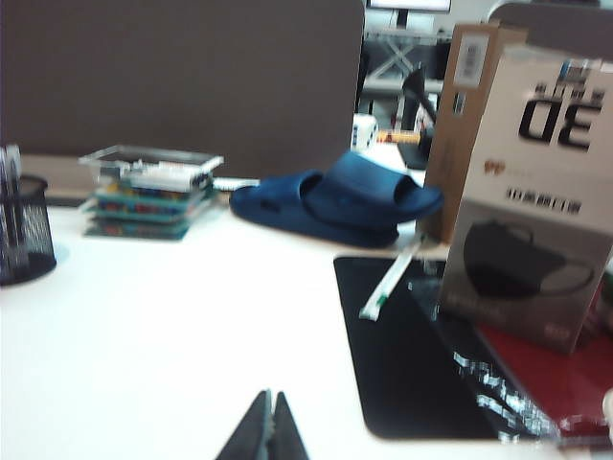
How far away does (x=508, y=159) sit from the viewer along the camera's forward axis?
371mm

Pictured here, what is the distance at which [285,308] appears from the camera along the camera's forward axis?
17.69 inches

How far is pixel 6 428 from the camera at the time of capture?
29.0cm

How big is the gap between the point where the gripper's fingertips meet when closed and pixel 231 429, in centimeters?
23.7

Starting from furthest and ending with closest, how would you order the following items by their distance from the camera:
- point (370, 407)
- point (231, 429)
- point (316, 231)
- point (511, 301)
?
point (316, 231), point (511, 301), point (370, 407), point (231, 429)

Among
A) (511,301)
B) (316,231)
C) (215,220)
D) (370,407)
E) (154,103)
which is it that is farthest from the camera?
(154,103)

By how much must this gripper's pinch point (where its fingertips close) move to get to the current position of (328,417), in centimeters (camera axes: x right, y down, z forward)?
(2.1, 10.1, 22.4)

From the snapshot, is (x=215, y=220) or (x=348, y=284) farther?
(x=215, y=220)

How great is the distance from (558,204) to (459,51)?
0.970 ft

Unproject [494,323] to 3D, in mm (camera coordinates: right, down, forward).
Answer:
(175, 91, 418)

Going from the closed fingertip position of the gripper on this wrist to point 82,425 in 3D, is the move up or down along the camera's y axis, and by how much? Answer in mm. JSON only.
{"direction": "down", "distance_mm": 97}

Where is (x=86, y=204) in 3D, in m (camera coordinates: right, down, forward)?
(-0.345, -0.037, 0.671)

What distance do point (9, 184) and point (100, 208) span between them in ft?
0.421

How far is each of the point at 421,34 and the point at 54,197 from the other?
392.5 cm

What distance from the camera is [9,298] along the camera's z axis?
433 millimetres

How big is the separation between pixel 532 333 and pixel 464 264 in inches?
3.33

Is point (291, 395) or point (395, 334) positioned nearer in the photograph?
point (291, 395)

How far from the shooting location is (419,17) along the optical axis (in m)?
3.944

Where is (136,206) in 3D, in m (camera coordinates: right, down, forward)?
(-0.237, -0.030, 0.591)

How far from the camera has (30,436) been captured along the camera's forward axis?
287 millimetres

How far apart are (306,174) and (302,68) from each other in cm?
19.5

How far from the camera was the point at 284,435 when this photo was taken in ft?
0.266

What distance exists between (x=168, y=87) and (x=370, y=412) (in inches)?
23.90

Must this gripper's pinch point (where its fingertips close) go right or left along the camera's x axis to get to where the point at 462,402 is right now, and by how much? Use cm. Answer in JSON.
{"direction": "right", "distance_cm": 12.5}

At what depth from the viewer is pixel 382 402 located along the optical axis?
335mm

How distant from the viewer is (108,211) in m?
0.587

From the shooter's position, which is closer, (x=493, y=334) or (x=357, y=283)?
(x=493, y=334)
